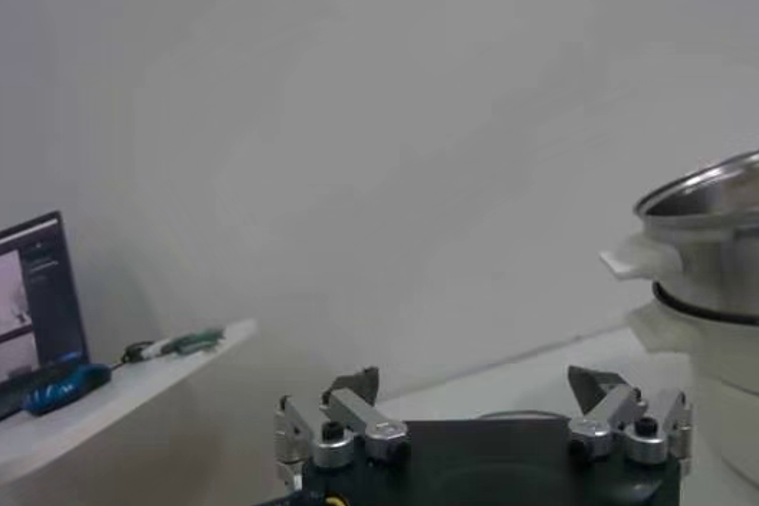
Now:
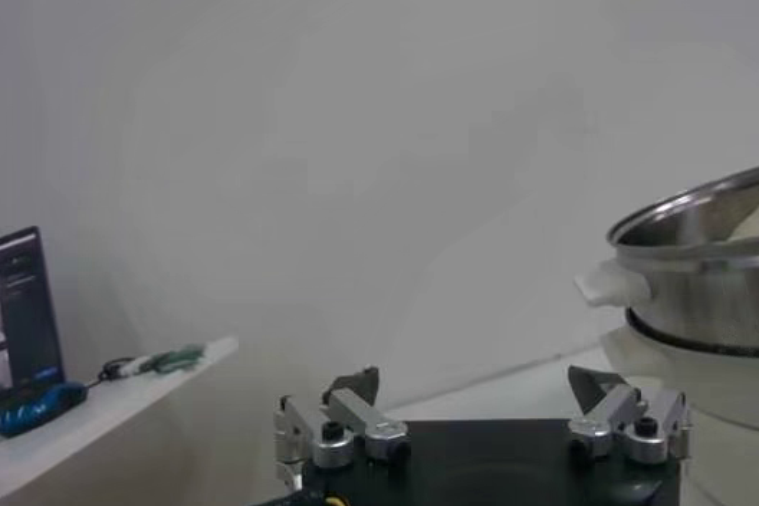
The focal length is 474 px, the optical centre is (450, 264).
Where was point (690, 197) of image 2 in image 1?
[721, 170]
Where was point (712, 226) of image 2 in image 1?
[743, 198]
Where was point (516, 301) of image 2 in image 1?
[535, 282]
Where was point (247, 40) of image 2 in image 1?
[261, 20]
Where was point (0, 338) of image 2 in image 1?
[28, 321]
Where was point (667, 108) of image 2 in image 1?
[691, 81]
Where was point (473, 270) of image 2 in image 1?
[491, 251]
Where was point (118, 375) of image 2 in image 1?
[140, 358]
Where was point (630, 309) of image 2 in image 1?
[657, 284]
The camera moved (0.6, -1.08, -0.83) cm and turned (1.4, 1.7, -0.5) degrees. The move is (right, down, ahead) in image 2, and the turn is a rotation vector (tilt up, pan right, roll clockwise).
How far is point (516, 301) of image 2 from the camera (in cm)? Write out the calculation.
Match in image 1: (535, 282)
Lens distortion: small
Without the rotation = (535, 282) rotated by (-1.4, -1.7, 0.5) degrees = (520, 294)
Parallax in y = 294 - 301 = -7 px, too small to triangulate
Depth ≈ 73.9 cm
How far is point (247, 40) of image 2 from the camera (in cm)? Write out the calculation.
Match in image 1: (261, 20)
Lens distortion: small
Without the rotation = (261, 20) rotated by (-1.4, -1.7, 0.5) degrees = (249, 30)
Parallax in y = 30 - 40 = -10 px
Pixels from centre = 30 - 264 = -234 px
Depth = (focal length · move down - pixels from centre · move ahead) / parallax = (474 · (-1.08) - (-234) · (-0.83)) / (-10) = (-511.92 - 194.22) / (-10) = -706.14 / (-10) = 70.6 cm
